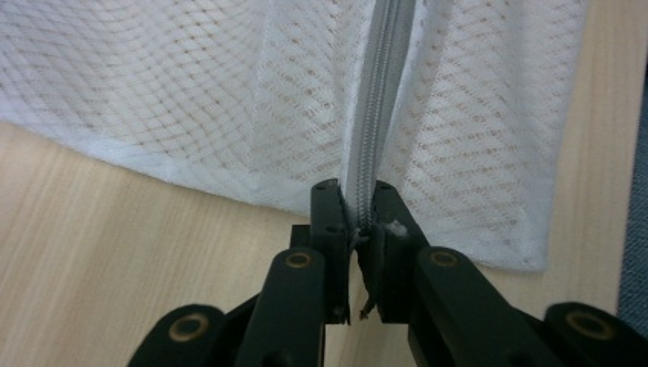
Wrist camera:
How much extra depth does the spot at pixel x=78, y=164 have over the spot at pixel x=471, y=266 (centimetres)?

8.0cm.

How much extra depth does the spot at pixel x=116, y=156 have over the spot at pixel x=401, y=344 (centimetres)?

3.0cm.

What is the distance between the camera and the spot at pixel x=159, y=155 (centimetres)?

14.2cm.

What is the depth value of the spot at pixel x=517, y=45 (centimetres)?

12.9cm.

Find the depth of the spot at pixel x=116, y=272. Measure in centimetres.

13.3cm.

